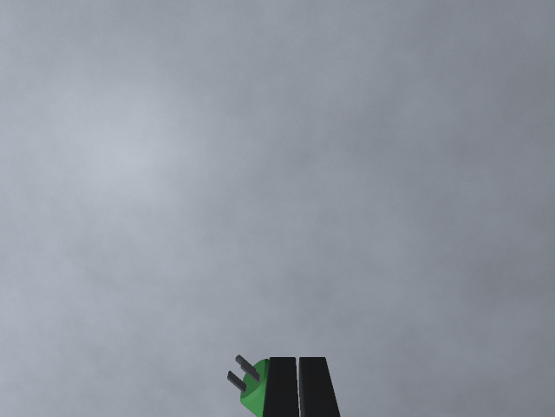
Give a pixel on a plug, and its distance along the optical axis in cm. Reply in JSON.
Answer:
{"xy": [251, 386], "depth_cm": 22.4}

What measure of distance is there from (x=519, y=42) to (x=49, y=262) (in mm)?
316

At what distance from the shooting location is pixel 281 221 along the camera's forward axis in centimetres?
21.5

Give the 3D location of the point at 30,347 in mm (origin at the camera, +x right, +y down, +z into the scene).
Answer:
(-183, 103, 248)

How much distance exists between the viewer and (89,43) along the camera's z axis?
18.9cm

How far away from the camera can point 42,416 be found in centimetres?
26.6

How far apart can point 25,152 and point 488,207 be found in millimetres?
289

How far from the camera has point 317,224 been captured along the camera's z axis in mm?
214

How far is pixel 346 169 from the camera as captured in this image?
0.204 metres

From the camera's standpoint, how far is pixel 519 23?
17.9 centimetres

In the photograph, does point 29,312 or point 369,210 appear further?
point 29,312

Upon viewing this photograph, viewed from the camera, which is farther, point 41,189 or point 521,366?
point 521,366

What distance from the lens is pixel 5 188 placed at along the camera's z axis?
0.702ft

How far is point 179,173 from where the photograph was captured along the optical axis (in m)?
0.208

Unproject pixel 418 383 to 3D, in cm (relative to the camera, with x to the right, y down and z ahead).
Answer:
(10.4, 12.8, 24.6)

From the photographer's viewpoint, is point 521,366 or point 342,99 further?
point 521,366

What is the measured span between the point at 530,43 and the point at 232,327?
0.249m

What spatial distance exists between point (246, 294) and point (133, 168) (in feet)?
0.361
